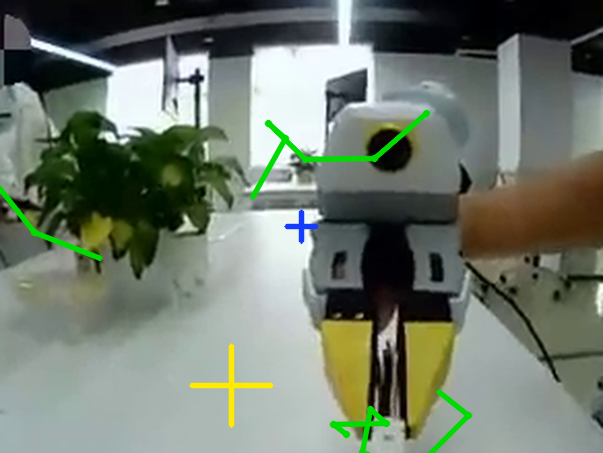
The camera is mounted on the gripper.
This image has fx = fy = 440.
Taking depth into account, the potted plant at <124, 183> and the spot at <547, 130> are 198.1 inches apart.
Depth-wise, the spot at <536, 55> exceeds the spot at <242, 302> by 143.5 inches.
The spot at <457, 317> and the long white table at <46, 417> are 16.2 inches apart.
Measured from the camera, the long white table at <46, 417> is 14.3 inches away.
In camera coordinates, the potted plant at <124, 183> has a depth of 24.6 inches.
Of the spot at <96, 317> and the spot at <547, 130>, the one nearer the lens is the spot at <96, 317>.
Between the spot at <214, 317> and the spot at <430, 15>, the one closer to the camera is the spot at <214, 317>.
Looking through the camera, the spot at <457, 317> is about 7.4 inches away.
